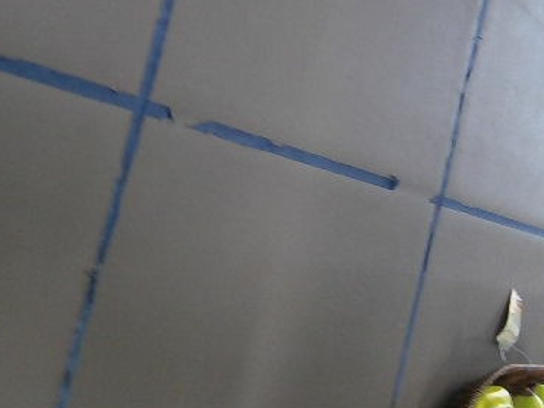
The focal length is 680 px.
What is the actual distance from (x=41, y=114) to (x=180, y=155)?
106 mm

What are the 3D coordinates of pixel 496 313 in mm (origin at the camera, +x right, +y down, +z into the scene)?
(254, 124, 794)

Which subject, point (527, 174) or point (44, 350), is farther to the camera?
point (527, 174)

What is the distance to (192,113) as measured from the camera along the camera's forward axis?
0.462 meters

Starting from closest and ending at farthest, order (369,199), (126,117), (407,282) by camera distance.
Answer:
1. (126,117)
2. (369,199)
3. (407,282)

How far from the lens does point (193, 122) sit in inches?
18.28

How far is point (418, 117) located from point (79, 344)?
0.386 metres

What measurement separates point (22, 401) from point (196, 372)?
13.4cm

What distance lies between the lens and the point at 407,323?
0.689m

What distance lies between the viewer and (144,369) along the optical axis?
47.2 centimetres

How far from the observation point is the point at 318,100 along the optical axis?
0.559m

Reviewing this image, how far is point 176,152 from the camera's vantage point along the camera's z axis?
45.8cm

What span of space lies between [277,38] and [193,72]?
3.43 inches

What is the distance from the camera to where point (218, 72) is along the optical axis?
0.474 metres

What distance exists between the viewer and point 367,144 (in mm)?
612

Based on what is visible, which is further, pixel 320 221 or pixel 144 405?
pixel 320 221

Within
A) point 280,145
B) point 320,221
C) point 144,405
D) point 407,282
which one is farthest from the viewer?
point 407,282

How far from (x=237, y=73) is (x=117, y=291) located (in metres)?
0.176

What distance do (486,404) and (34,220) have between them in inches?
20.43

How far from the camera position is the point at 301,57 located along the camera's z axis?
1.760 feet

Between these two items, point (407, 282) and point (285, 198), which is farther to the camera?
point (407, 282)

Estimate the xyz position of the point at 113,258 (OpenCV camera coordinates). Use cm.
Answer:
(-10.1, 3.4, 43.0)

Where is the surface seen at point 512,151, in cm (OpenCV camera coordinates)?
(26.8, -5.9, 77.1)
